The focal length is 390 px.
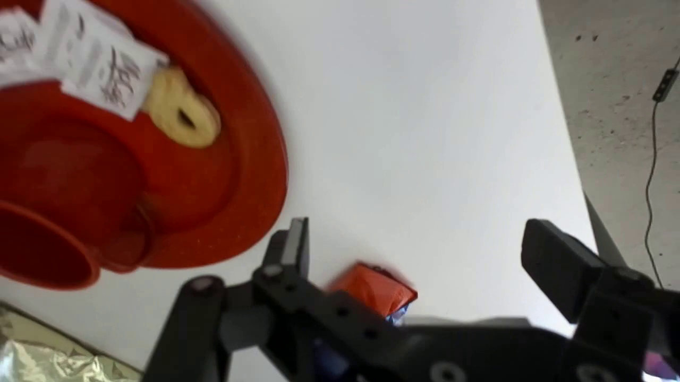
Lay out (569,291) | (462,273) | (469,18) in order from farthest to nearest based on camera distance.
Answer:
(462,273)
(469,18)
(569,291)

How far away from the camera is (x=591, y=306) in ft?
0.314

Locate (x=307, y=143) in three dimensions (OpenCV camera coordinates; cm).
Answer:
(-2.4, -3.4, 26.8)

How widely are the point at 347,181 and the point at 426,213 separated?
69 millimetres

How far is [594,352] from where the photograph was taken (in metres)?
0.078

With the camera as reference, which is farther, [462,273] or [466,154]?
[462,273]

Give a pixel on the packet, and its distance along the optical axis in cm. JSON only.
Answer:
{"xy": [379, 291], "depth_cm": 33.8}

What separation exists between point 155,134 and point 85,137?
4.2 cm

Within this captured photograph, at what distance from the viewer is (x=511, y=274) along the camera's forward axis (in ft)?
1.126

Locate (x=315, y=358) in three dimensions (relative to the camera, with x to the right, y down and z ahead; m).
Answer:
(-0.007, 0.042, 0.098)

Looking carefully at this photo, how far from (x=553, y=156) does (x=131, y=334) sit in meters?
0.501

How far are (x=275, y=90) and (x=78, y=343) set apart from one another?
0.481 m

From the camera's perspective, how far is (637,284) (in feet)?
0.372

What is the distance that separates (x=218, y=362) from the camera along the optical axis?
9.2 centimetres

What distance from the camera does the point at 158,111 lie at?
24.3cm

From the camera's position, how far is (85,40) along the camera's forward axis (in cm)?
22.4

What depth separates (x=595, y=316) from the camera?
0.092 metres

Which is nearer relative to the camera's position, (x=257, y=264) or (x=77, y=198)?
(x=77, y=198)
